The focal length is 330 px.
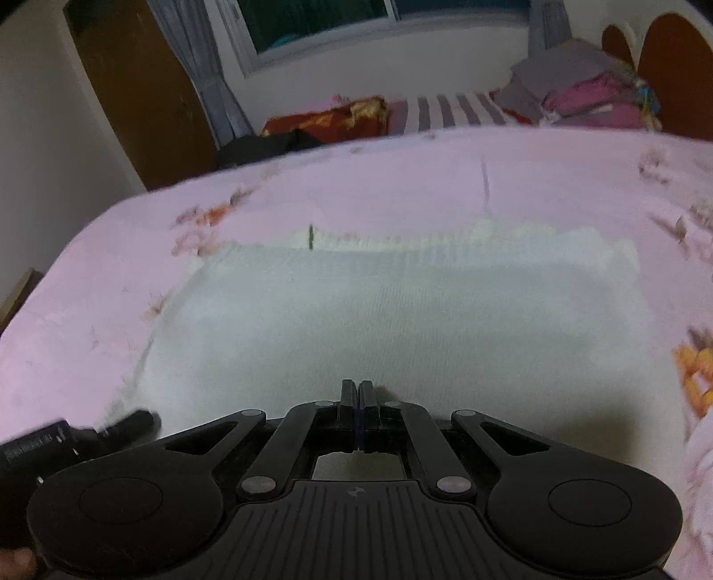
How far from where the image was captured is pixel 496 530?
4.2 centimetres

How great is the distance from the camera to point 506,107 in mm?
1138

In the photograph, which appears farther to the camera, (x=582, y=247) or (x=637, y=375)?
(x=582, y=247)

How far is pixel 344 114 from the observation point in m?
1.169

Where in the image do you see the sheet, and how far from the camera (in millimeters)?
(400,178), 336 millimeters

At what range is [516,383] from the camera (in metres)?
0.166

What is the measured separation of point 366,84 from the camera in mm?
1521

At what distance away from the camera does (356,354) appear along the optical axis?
20.7 cm

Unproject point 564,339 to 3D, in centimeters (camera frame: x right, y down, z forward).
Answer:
(12.6, 1.8, 17.2)

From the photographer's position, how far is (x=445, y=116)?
1219 millimetres

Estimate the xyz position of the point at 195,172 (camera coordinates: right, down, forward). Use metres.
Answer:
(-1.115, -0.950, 1.976)

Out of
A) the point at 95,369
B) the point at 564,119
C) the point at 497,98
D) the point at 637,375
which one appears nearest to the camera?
the point at 637,375

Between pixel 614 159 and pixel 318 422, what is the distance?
429 mm

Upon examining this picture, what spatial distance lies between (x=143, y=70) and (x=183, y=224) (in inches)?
81.95

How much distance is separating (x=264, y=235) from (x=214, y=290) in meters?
0.079

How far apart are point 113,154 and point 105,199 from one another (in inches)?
15.21

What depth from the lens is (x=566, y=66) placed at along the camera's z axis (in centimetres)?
87.0

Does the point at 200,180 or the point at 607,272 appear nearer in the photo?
the point at 607,272
